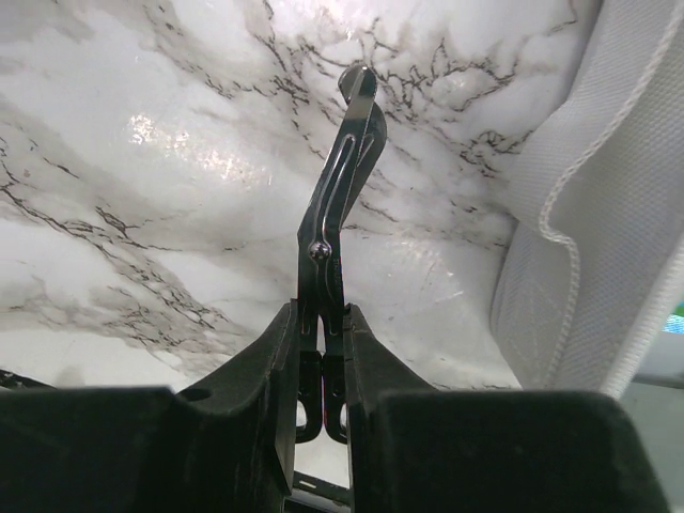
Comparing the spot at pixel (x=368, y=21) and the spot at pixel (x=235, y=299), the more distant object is the spot at pixel (x=235, y=299).
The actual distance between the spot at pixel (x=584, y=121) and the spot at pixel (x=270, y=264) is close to 13 cm.
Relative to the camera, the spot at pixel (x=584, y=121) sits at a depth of 11 cm.
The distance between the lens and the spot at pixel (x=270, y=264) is 18 cm.
